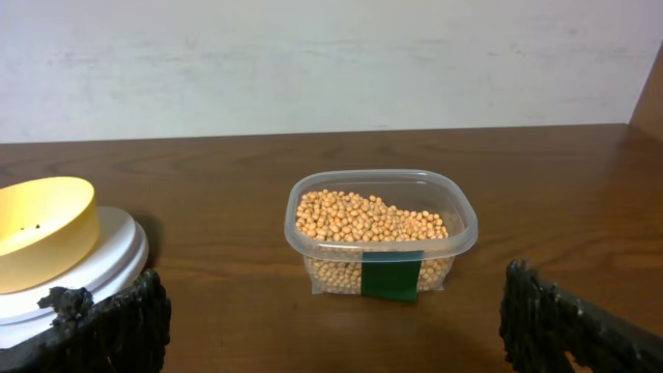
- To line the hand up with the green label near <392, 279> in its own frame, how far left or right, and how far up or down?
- Right by 5.0 centimeters and down by 11.0 centimeters.
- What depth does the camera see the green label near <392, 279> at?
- 26.9 centimeters.
